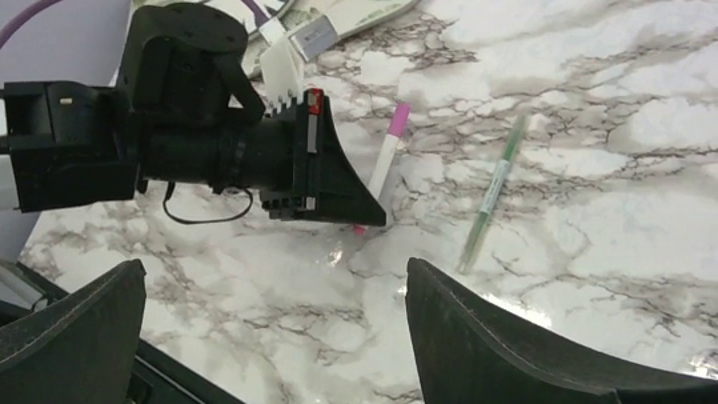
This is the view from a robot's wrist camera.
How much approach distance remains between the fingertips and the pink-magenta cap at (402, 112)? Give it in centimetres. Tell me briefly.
Approximately 29.6 cm.
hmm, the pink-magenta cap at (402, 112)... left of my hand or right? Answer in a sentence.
The answer is right.
